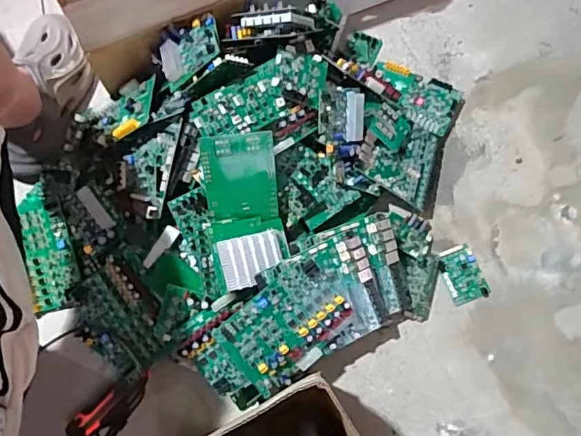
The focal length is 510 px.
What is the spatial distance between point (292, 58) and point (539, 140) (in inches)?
18.82

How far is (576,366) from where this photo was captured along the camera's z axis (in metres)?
0.78

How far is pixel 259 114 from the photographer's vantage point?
0.71 m

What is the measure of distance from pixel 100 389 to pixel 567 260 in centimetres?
76.2

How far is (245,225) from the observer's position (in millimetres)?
730

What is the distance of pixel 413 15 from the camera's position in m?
0.99

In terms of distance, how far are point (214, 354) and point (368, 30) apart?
0.65 m

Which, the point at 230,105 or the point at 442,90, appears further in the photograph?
the point at 442,90

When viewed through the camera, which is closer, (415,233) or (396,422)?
(396,422)

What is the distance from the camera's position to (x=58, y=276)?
2.590ft

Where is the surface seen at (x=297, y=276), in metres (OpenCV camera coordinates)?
(0.010, 0.078, 0.687)

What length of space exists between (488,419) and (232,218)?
1.583ft

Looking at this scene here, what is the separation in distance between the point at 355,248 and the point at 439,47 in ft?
1.58

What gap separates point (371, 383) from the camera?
0.78 m

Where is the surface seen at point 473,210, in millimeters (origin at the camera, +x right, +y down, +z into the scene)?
(311, -13, 868)

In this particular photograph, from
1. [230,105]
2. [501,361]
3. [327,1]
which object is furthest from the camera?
[327,1]

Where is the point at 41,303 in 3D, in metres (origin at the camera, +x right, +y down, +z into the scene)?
(-0.386, 0.132, 0.790)

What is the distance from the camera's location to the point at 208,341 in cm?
71.3

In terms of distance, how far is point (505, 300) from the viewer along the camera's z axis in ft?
2.67

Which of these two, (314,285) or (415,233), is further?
(415,233)

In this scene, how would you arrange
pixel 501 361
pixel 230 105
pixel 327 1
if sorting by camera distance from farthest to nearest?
pixel 327 1
pixel 501 361
pixel 230 105

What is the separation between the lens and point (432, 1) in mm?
999

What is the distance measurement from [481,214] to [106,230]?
613 millimetres
